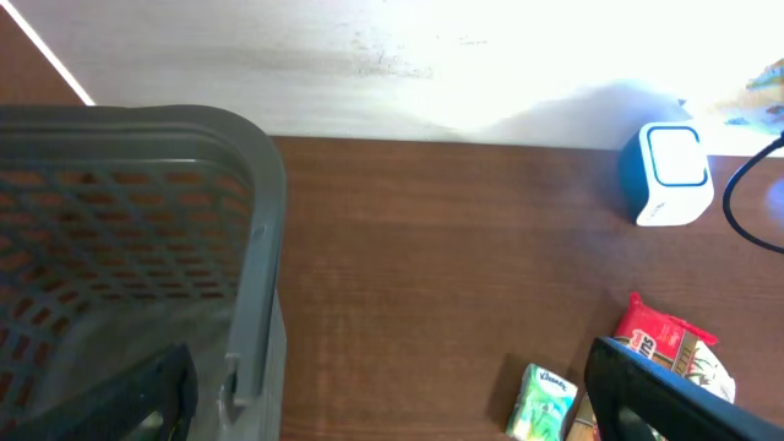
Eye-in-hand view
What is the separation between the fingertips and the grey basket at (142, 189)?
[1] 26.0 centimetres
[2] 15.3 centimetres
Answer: 1
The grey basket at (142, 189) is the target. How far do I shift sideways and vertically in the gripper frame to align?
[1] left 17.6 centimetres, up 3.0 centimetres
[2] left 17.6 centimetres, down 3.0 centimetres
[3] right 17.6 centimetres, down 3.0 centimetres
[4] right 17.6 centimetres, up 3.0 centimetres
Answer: 2
